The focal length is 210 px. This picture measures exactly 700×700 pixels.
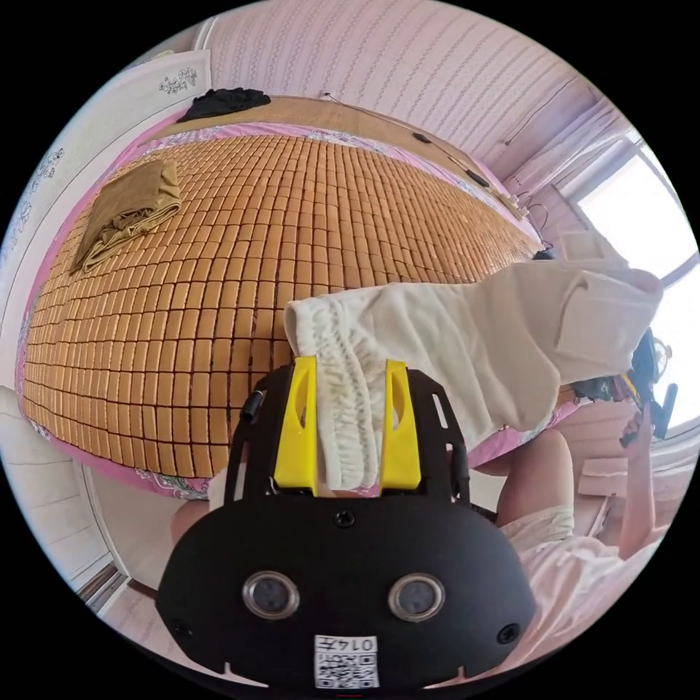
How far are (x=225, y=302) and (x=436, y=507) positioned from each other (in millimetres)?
269

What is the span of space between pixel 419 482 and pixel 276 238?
325mm

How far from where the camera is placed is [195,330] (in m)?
0.197

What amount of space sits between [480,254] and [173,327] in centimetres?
64.9

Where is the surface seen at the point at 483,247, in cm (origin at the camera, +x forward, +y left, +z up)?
(46.8, -36.6, 30.9)

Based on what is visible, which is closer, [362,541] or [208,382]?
[362,541]

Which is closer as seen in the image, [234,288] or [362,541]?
[362,541]

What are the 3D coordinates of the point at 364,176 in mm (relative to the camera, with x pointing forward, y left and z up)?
(393, -26, 443)

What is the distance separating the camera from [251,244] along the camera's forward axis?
247 mm

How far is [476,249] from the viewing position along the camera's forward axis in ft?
1.466

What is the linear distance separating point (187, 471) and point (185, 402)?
7.5 cm

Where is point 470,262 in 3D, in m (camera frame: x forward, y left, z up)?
(0.415, -0.278, 0.224)

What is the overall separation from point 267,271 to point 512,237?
3.085ft

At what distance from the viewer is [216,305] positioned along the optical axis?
8.34 inches

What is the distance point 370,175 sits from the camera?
15.95 inches

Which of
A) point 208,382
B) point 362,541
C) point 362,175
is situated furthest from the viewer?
point 362,175

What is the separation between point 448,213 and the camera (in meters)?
0.461

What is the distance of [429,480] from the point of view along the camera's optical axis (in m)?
0.060

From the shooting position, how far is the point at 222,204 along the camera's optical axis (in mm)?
249

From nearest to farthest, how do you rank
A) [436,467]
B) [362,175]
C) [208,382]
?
1. [436,467]
2. [208,382]
3. [362,175]

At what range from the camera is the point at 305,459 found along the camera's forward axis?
0.067 m

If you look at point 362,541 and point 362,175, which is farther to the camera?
point 362,175

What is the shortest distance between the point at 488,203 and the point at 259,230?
98.0 cm
